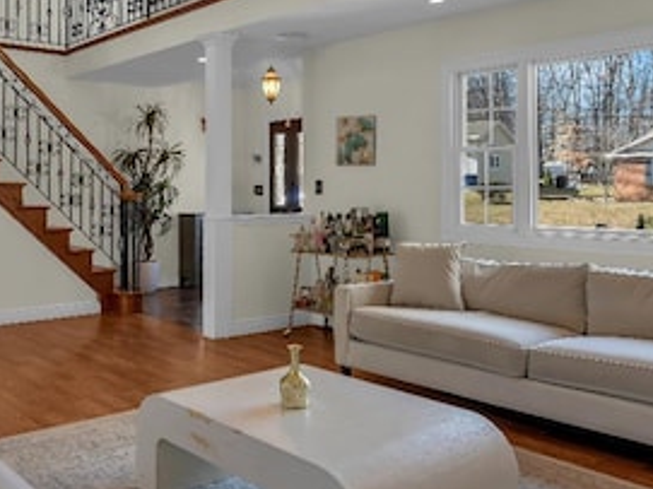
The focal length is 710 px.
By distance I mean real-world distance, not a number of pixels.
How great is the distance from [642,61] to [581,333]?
1.82m

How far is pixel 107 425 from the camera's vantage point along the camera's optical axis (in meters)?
3.65

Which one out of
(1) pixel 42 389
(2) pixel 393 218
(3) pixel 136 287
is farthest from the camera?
(3) pixel 136 287

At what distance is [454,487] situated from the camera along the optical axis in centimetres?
238

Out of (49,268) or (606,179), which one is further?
(49,268)

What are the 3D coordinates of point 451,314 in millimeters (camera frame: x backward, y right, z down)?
(-4508, 710, 407)

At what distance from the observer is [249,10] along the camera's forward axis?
17.0 feet

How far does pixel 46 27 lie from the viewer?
791 cm

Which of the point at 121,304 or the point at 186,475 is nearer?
the point at 186,475

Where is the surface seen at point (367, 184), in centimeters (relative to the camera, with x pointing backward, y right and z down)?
(-619, 31, -52)

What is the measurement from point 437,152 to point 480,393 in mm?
2229

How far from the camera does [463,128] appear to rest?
5.66 m

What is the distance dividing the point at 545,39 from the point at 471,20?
1.99ft

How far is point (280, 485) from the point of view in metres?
2.33

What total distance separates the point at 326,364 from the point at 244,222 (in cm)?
148

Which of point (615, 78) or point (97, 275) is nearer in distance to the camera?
point (615, 78)

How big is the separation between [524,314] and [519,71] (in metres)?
1.84

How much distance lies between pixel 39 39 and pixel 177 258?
3081 mm

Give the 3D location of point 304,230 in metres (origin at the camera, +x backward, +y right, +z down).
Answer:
(-6.19, -0.22, -0.13)

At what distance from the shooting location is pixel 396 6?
4967 millimetres

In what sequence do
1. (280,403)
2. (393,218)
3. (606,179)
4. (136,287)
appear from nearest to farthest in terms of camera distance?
1. (280,403)
2. (606,179)
3. (393,218)
4. (136,287)

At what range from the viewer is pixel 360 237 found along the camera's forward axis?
578 centimetres

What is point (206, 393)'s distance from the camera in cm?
293
